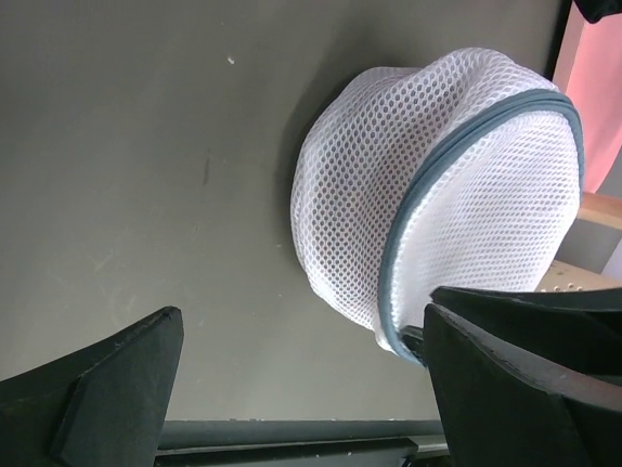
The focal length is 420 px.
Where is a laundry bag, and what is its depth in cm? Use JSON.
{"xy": [438, 173], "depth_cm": 18.4}
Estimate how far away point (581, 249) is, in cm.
64.0
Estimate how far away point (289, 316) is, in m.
0.32
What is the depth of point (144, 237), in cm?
23.3
